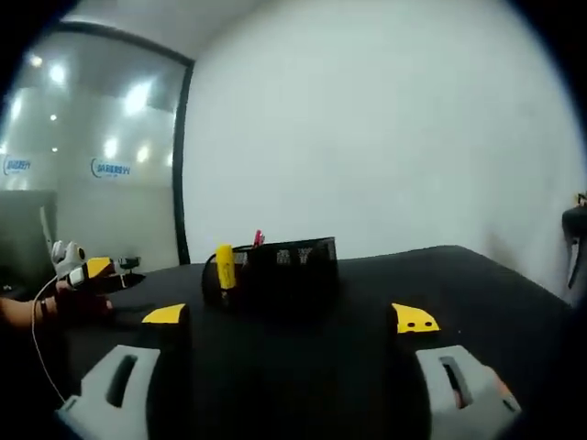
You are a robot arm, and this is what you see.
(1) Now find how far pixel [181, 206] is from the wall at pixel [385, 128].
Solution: 1088mm
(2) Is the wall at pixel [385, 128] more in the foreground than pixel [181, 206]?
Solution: Yes
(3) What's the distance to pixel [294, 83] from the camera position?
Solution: 674mm
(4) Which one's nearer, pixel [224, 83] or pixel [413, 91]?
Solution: Pixel [413, 91]
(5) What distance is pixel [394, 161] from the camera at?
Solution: 524mm
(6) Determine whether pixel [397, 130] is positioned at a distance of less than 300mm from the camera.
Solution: No
